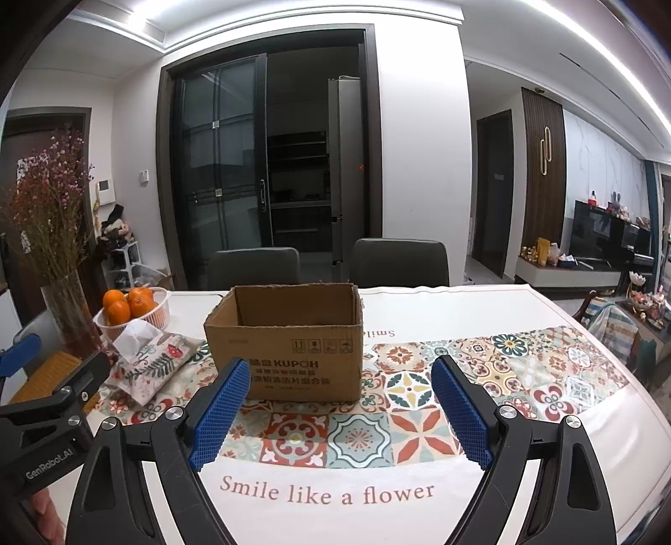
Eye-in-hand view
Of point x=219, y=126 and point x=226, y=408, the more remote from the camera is point x=219, y=126.
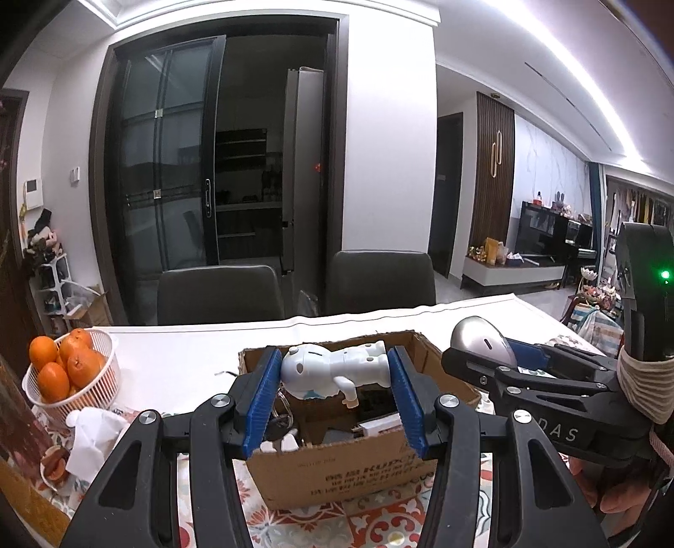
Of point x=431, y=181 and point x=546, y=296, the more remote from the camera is point x=546, y=296.
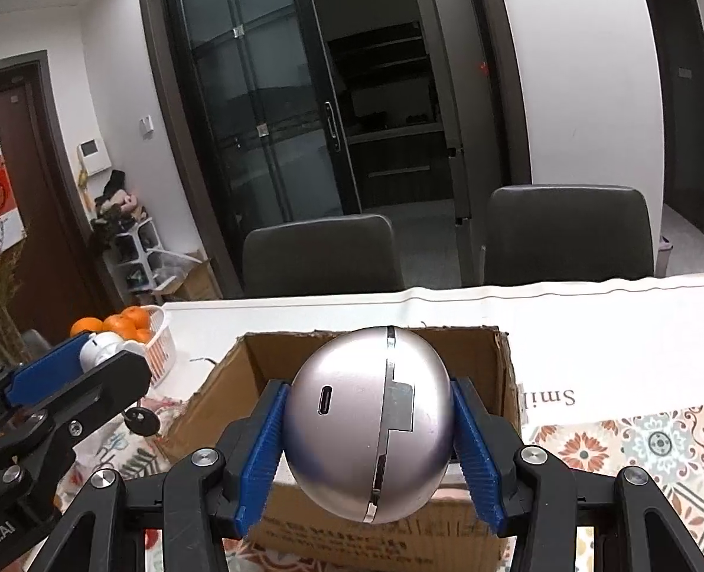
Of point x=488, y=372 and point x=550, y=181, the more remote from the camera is point x=550, y=181.
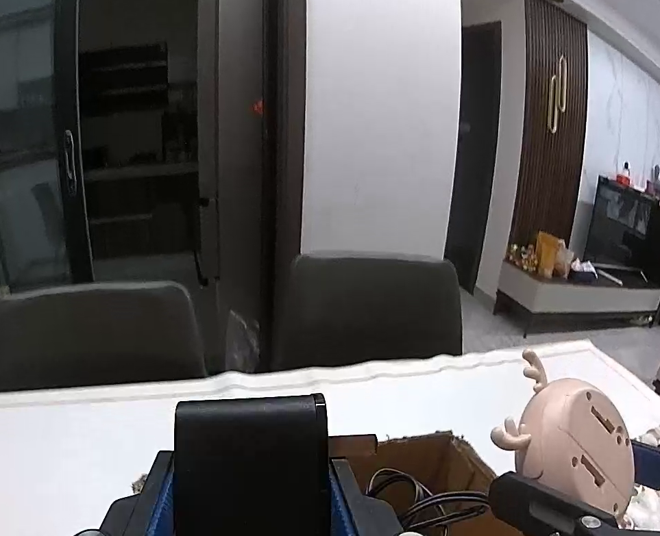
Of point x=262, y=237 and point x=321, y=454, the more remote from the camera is point x=262, y=237.
